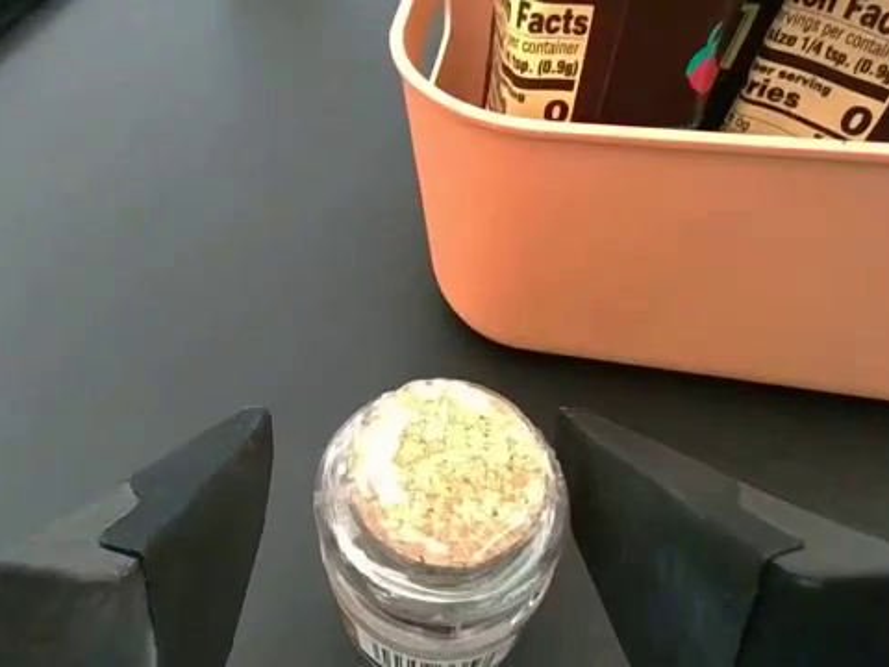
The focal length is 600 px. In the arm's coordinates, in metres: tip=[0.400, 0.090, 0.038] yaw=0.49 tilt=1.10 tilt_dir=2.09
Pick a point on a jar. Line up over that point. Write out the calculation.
Jar: at (441, 486)
Going straight down, the gripper lands at: (412, 444)
Error right in the picture ≈ 0.003 m
Error up in the picture ≈ -0.018 m
Picture right, in the arm's axes = (cos(yaw), sin(yaw)) = (cos(0.49), sin(0.49)) = (0.882, 0.471)
Picture up, in the arm's axes = (-sin(yaw), cos(yaw)) = (-0.471, 0.882)
Move = error right · picture right + error up · picture up = 0.003 · (0.882, 0.471) + (-0.018) · (-0.471, 0.882) = (0.011, -0.014) m
Target = tip + move = (0.400, 0.090) + (0.011, -0.014) = (0.411, 0.076) m
Distance to move = √(0.011² + (-0.014)²) = 0.018 m
Lined up to begin with (within 0.02 m)? 0.018 < 0.02, so yes
